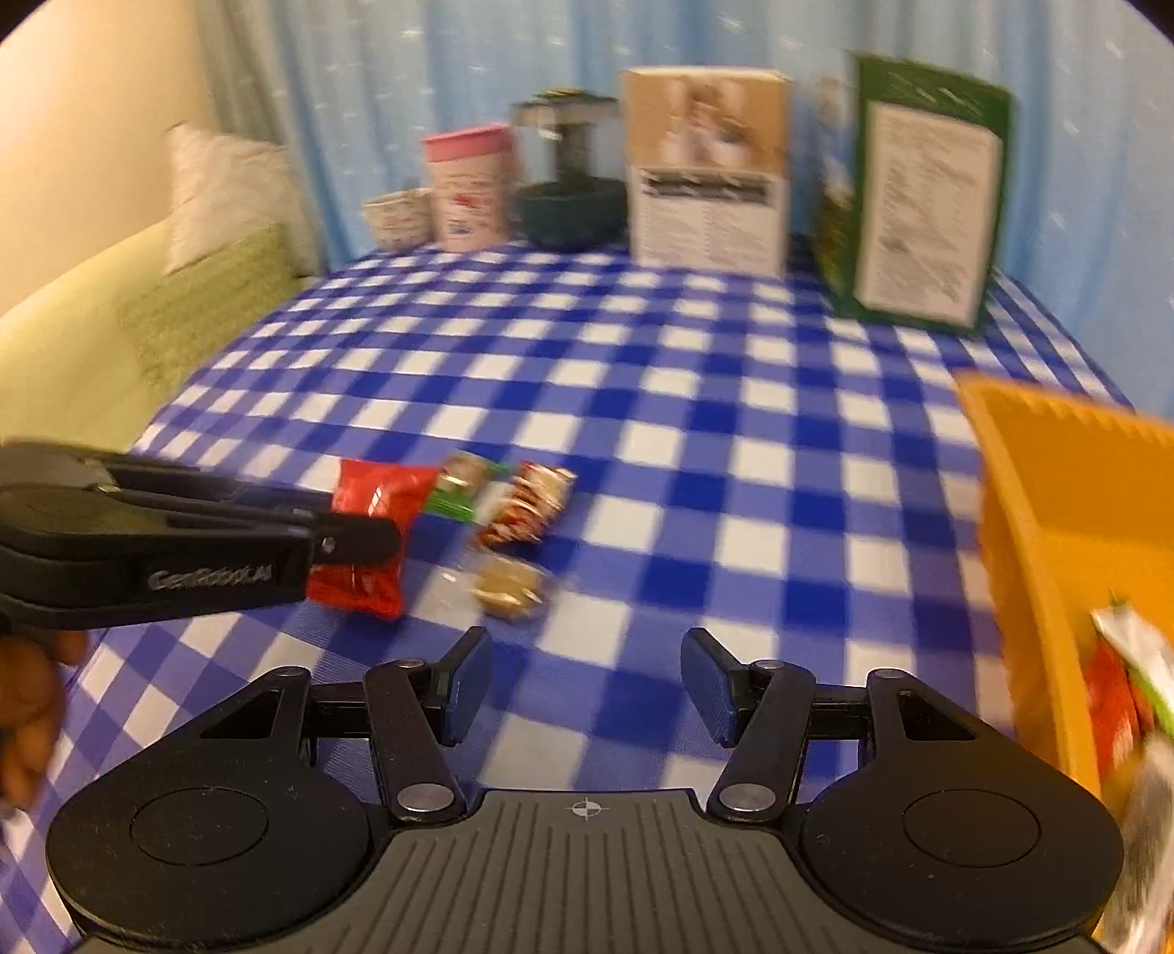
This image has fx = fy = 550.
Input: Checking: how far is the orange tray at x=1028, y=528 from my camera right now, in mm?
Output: The distance between the lens and the orange tray at x=1028, y=528 is 132mm.
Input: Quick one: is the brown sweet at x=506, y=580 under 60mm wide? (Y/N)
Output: Y.
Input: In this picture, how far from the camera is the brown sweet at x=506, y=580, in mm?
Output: From the viewpoint of this photo, the brown sweet at x=506, y=580 is 208mm away.
